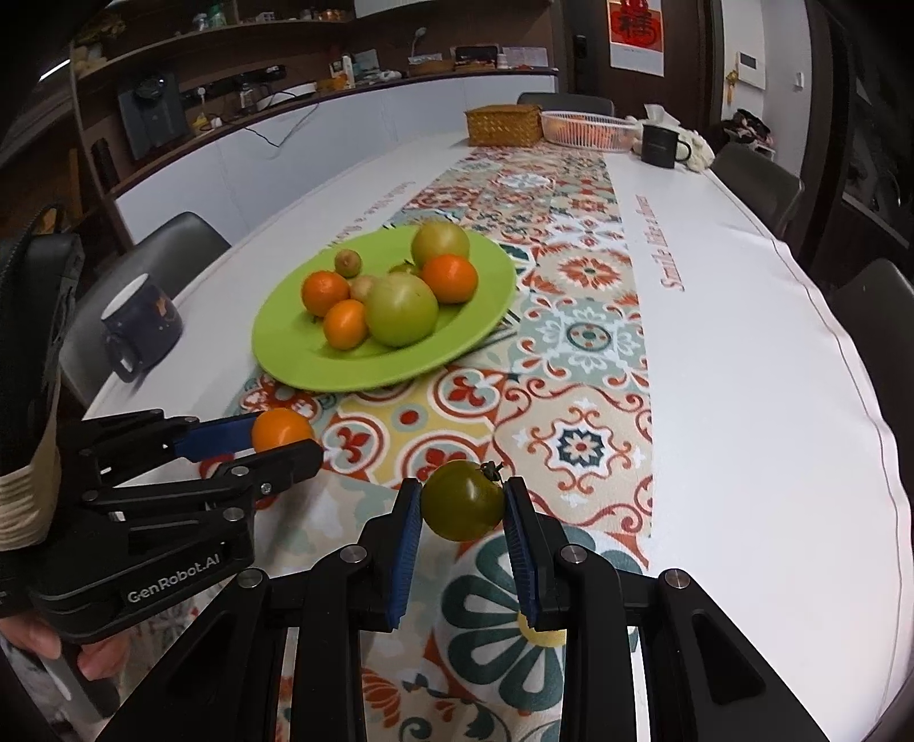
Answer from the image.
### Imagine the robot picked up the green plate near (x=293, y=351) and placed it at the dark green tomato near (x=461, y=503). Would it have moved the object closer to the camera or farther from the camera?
closer

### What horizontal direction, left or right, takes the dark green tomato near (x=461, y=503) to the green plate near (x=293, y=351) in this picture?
left

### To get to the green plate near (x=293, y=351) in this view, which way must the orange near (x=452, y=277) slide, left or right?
left

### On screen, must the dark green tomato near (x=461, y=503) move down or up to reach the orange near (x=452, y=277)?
up

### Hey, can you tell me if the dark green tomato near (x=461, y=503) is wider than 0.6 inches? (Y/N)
Y

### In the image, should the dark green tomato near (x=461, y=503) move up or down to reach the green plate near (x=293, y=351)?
up

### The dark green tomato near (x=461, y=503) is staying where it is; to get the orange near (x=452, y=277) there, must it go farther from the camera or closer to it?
closer

